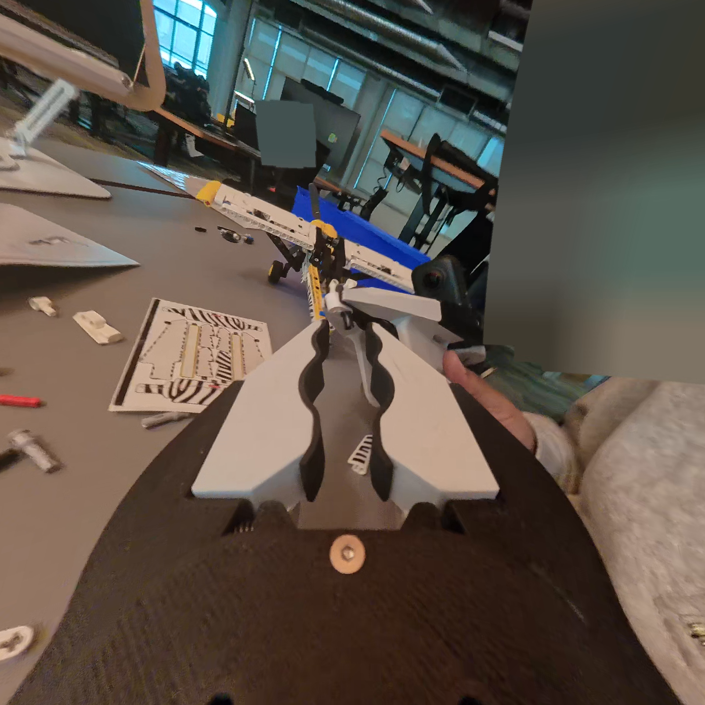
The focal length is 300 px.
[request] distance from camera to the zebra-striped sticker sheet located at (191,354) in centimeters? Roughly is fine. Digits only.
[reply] 23
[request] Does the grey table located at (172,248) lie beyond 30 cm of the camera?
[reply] Yep.
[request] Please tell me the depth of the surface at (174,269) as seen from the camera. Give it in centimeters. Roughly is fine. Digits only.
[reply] 33
